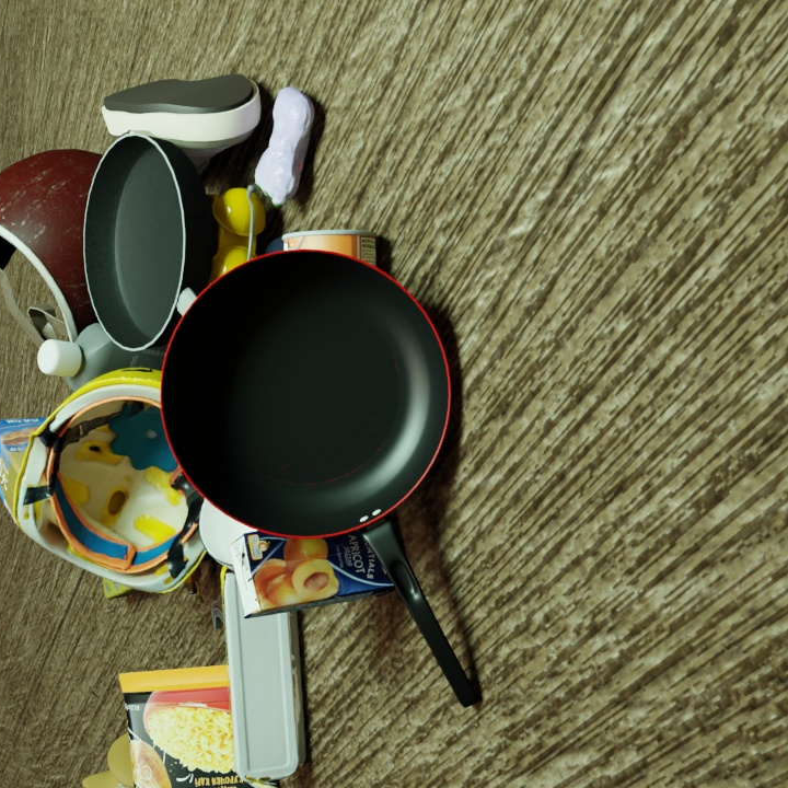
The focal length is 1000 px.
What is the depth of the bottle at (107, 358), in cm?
108.4
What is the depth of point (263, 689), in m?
0.913
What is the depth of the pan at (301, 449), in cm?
74.0
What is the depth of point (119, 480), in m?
0.951
